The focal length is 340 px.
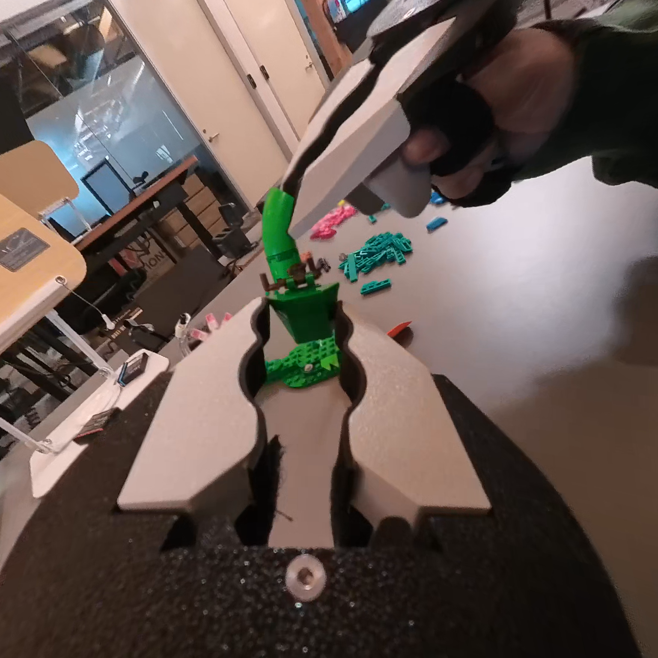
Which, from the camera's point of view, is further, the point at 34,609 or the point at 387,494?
the point at 387,494

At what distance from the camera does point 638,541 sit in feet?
0.457

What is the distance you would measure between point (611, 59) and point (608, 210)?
13.9 centimetres

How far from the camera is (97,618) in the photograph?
4.2 cm

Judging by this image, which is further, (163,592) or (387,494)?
(387,494)

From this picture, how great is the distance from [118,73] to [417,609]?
15.387 feet

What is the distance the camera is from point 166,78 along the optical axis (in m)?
3.480

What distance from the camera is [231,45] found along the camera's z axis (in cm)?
397.0

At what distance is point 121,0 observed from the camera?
3249 millimetres

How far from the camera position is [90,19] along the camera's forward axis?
3.140 metres

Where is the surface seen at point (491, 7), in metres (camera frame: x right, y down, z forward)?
(0.057, -0.114, 0.132)

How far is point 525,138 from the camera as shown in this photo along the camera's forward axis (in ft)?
0.635

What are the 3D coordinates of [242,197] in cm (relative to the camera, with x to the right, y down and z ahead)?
(-111.0, -163.3, 429.0)

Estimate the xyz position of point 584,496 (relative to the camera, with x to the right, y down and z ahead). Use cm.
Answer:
(10.9, 7.3, 15.7)

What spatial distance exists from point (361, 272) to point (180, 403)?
0.336 metres

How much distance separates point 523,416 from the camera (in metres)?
0.195

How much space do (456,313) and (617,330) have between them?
96mm

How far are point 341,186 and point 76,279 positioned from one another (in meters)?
0.508

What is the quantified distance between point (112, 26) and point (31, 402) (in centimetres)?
360.0

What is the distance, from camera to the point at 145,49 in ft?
11.166
